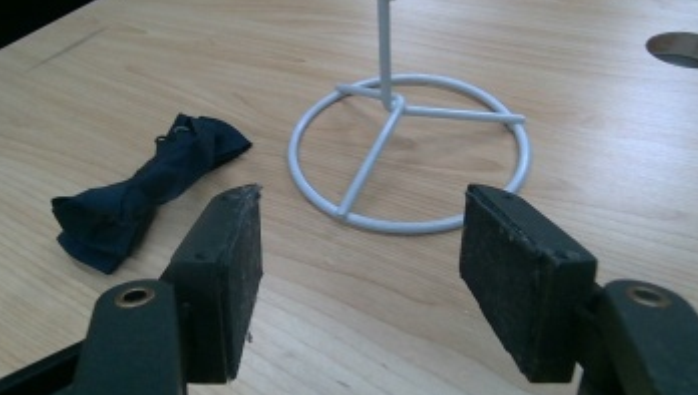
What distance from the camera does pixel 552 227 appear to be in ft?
0.271

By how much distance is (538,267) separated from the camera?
74 millimetres

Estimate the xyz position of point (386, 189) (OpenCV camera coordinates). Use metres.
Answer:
(0.020, -0.004, 0.236)

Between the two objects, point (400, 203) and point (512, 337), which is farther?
point (400, 203)

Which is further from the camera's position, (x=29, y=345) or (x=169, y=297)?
(x=29, y=345)

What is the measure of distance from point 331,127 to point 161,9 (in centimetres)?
28.2

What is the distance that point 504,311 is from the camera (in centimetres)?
8.6

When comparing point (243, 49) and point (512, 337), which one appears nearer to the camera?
point (512, 337)

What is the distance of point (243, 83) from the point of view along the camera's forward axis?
12.59 inches

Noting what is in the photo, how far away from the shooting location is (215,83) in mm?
325

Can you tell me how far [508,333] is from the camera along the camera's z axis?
84mm

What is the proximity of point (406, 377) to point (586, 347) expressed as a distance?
0.351 feet

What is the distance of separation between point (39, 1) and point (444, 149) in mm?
996

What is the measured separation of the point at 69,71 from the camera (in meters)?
0.359

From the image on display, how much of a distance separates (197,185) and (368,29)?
0.203 meters

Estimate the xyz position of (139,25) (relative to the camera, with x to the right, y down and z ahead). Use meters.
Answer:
(-0.203, -0.167, 0.410)

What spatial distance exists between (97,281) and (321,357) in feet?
0.392

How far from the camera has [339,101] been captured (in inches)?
11.61

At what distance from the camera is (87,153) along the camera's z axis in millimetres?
279

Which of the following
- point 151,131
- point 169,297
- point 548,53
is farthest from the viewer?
point 548,53

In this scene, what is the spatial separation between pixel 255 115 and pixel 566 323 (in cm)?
25.0

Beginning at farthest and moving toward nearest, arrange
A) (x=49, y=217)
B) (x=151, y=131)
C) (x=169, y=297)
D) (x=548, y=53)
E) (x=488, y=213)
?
(x=548, y=53)
(x=151, y=131)
(x=49, y=217)
(x=488, y=213)
(x=169, y=297)

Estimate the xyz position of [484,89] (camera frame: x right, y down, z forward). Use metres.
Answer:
(0.089, -0.072, 0.291)
